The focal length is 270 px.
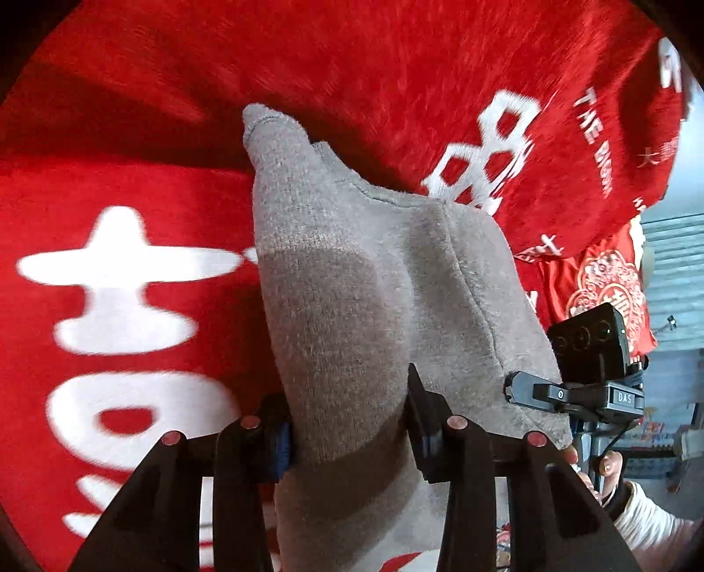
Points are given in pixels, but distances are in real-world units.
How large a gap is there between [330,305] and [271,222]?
41mm

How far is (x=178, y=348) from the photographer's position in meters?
0.143

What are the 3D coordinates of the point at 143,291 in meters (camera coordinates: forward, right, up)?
(0.133, -0.132, 0.005)

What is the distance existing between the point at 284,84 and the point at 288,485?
0.657 ft

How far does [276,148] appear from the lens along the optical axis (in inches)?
4.46

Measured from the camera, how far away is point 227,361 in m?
0.161

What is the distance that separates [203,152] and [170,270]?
0.089m

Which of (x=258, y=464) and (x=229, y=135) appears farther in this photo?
(x=229, y=135)

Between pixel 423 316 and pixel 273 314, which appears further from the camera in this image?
pixel 423 316

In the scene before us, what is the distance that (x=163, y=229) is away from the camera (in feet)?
0.483

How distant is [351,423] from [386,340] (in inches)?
1.38

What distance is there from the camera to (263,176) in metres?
0.109

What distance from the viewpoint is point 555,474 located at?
0.050m

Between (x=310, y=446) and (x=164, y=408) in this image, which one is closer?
(x=310, y=446)

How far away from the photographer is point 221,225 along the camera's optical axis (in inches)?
6.83

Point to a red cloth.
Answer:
(131, 145)

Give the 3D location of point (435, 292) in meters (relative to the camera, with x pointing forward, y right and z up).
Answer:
(0.172, 0.053, 0.005)

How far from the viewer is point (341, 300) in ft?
0.321
